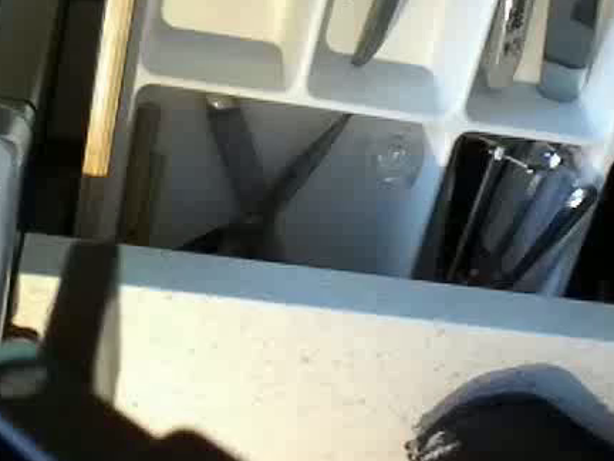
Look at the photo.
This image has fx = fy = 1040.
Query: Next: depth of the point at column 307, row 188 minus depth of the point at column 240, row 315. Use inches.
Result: ~4.9 inches
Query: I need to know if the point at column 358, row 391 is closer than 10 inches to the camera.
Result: No
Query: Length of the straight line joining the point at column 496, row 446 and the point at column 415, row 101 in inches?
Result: ~7.6 inches
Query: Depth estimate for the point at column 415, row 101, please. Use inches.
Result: ~23.5 inches
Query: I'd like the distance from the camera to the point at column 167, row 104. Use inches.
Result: ~23.3 inches
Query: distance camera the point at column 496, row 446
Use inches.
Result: ~20.6 inches
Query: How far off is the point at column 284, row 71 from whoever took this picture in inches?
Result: ~22.8 inches
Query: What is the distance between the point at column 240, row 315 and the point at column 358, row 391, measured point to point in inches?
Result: ~3.1 inches
